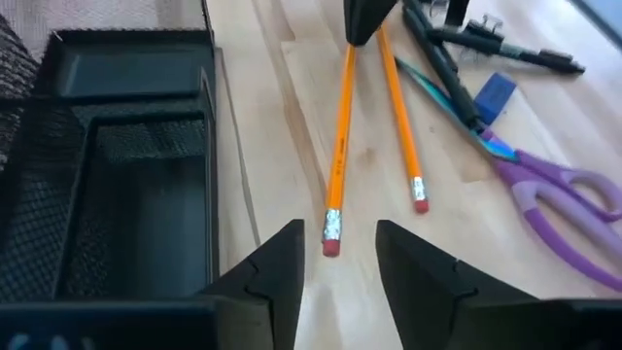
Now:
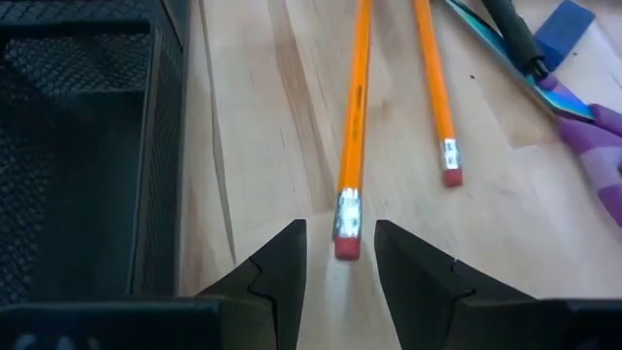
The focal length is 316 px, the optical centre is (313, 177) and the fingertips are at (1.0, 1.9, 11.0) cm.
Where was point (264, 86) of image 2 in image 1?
[278, 140]
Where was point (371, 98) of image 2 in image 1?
[358, 146]
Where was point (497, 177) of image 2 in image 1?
[453, 206]
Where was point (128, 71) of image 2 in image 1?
[177, 144]
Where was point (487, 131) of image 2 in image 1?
[444, 171]
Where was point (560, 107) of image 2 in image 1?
[494, 152]
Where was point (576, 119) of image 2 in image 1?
[507, 161]
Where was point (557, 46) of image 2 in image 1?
[491, 107]
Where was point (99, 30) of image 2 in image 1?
[165, 119]
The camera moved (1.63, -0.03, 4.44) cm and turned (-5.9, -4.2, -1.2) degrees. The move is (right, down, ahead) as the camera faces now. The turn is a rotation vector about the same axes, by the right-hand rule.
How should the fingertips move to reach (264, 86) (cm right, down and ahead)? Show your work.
In image 1: (278, 140)
Lens distortion: small
With the camera's turn undone = (278, 140) rotated by (5.9, 4.2, 1.2) degrees = (302, 106)
Disparity in x = 302 − 264 = 38 px
Pixels from centre = 302 − 313 = -11 px
Depth = (focal length × move right − pixels from centre × move ahead) ÷ disparity = (316 × 1.63 − (-11) × 4.44) ÷ 38 = (515.08 − (-48.84)) ÷ 38 = 563.92 ÷ 38 = 14.8 cm
Right of the camera = (x − centre x) × depth ÷ focal length = (264 − 313) × 14.8 ÷ 316 = -2.3 cm
Down from the camera = (y − centre y) × depth ÷ focal length = (86 − 177) × 14.8 ÷ 316 = -4.3 cm
Offset = (right, down, depth) − fingertips = (-2.3, -4.3, 14.8) − (1.0, 1.9, 11.0) = (-3.3, -6.2, 3.8) cm
Would closing now pinch that exact spot? no
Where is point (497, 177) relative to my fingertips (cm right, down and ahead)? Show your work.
In image 1: (453, 206)
Lens distortion: small
With the camera's turn undone = (453, 206) rotated by (5.9, 4.2, 1.2) degrees = (481, 177)
Disparity in x = 481 − 497 = -16 px
Pixels from centre = 481 − 313 = 168 px
Depth = (focal length × move right − pixels from centre × move ahead) ÷ disparity = (316 × 1.63 − 168 × 4.44) ÷ (-16) = (515.08 − 745.92) ÷ (-16) = -230.84 ÷ (-16) = 14.4 cm
Right of the camera = (x − centre x) × depth ÷ focal length = (497 − 313) × 14.4 ÷ 316 = 8.4 cm
Down from the camera = (y − centre y) × depth ÷ focal length = (177 − 177) × 14.4 ÷ 316 = 0.0 cm
Offset = (right, down, depth) − fingertips = (8.4, 0.0, 14.4) − (1.0, 1.9, 11.0) = (7.4, -1.9, 3.4) cm
Would closing now pinch that exact spot? no
